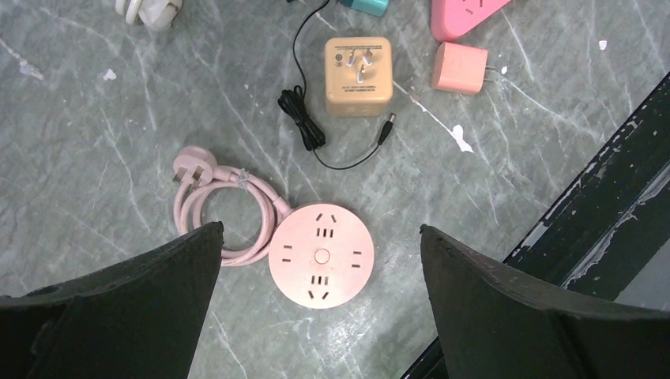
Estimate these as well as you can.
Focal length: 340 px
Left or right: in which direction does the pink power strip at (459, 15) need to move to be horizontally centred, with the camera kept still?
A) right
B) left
B
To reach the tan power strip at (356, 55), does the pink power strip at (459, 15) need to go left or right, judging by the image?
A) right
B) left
B
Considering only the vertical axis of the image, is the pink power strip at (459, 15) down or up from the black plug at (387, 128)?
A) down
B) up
B
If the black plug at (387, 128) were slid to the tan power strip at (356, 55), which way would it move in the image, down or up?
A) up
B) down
A
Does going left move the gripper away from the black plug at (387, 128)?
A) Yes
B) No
A
